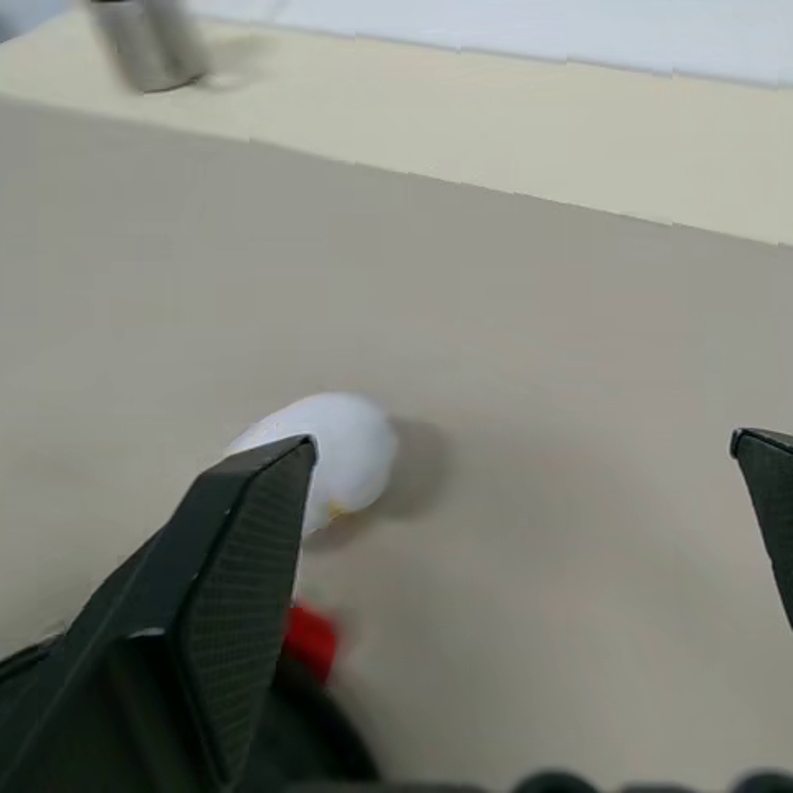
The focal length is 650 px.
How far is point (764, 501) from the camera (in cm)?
9.8
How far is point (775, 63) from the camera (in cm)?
45.0
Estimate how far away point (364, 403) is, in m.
0.25
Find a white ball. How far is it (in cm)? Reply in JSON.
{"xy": [352, 433], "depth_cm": 23.8}
